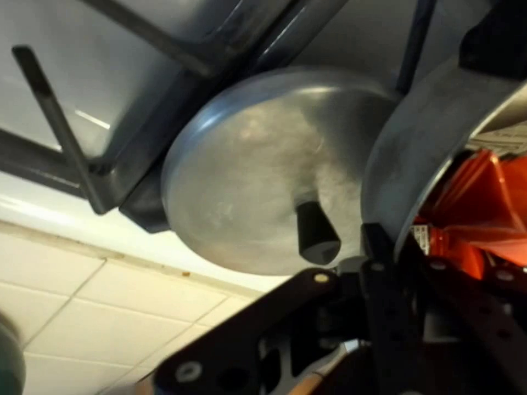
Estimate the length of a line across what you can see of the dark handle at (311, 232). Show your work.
True size ~ 1.9 cm
Opposite edges: (298, 234), (335, 231)
Size in pixels = sqrt((335 - 298)**2 + (234 - 231)**2) = 37 px
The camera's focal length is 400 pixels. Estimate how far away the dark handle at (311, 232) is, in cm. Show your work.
Distance from the camera = focal length * true size / size in pixels = 400 * 1.9 / 37 = 20.5 cm
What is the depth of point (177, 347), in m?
0.416
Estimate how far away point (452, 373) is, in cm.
8.6
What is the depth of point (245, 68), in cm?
20.3
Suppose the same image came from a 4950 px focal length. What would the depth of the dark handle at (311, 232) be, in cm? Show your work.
Distance from the camera = focal length * true size / size in pixels = 4950 * 1.9 / 37 = 254.2 cm
